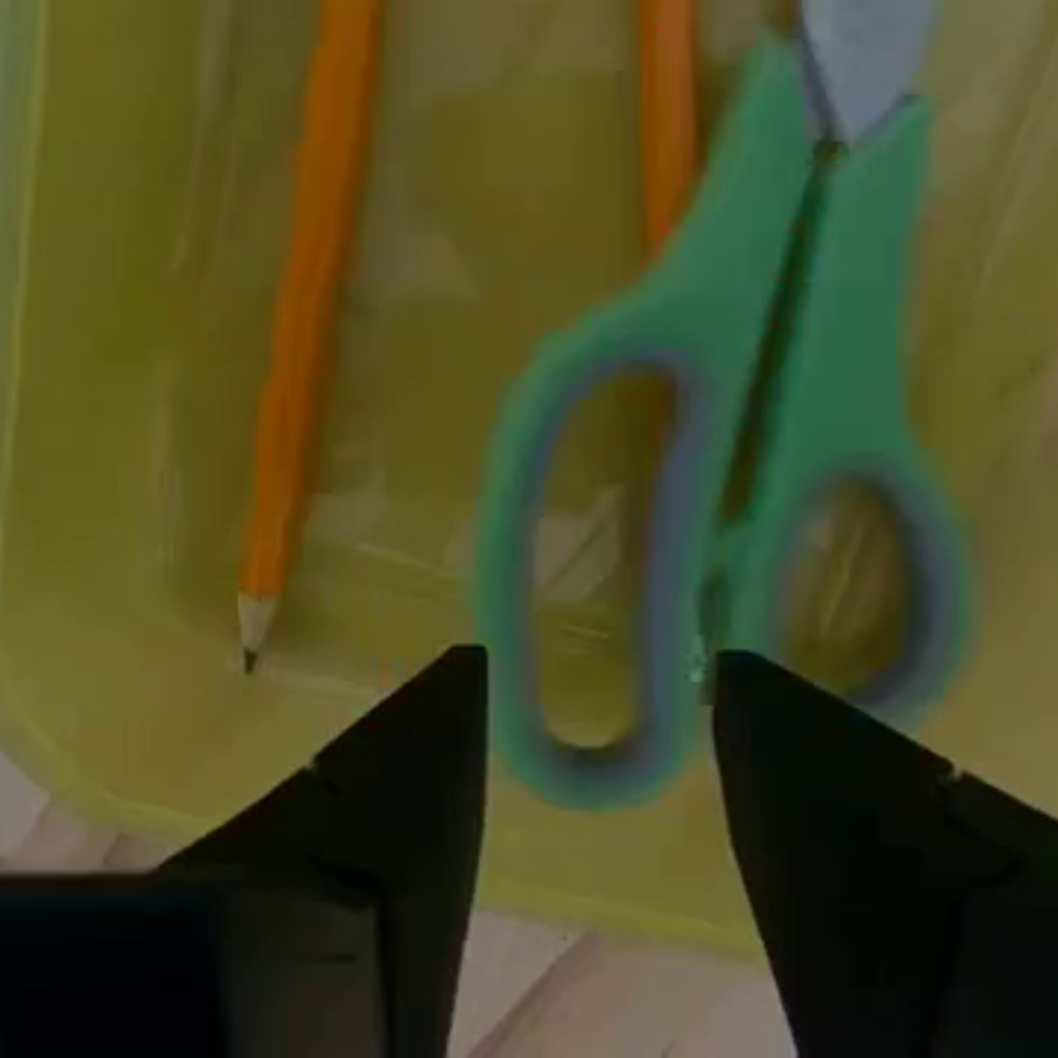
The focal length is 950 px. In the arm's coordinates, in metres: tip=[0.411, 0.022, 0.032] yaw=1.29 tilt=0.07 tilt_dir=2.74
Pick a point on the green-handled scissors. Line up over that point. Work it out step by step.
Green-handled scissors: at (742, 501)
Going straight down, the gripper lands at: (598, 624)
Gap right in the picture ≈ 0.016 m
Gap up in the picture ≈ 0.021 m
Picture right, in the arm's axes = (cos(yaw), sin(yaw)) = (cos(1.29), sin(1.29)) = (0.277, 0.961)
Picture up, in the arm's axes = (-sin(yaw), cos(yaw)) = (-0.961, 0.277)
Move = gap right * picture right + gap up * picture up = 0.016 * (0.277, 0.961) + 0.021 * (-0.961, 0.277) = (-0.016, 0.021) m
Goal = tip + move = (0.411, 0.022) + (-0.016, 0.021) = (0.395, 0.043) m
Distance to move = sqrt((-0.016)^2 + 0.021^2) = 0.026 m
Lined up to begin with (within 0.02 m)? 0.026 >= 0.02, so no
